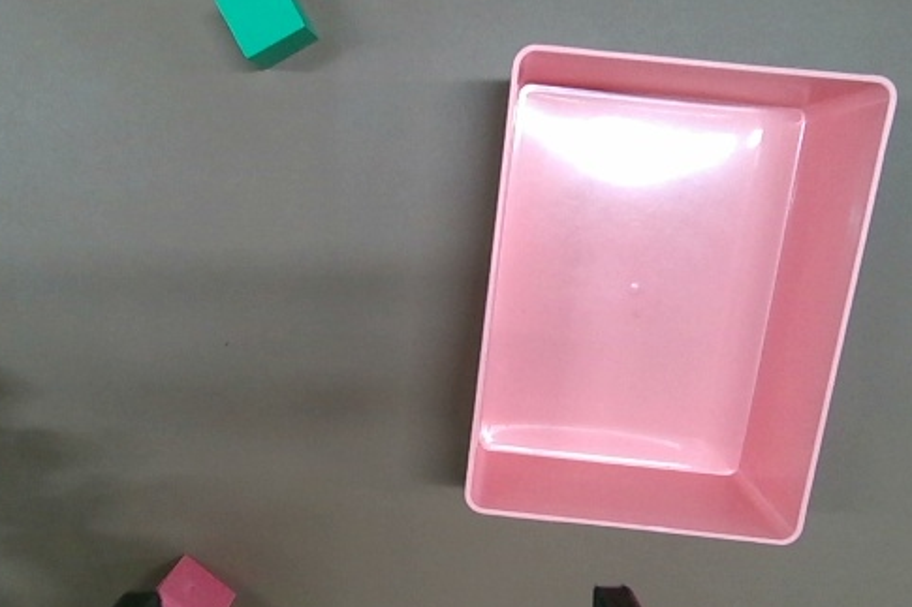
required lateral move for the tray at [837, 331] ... Right
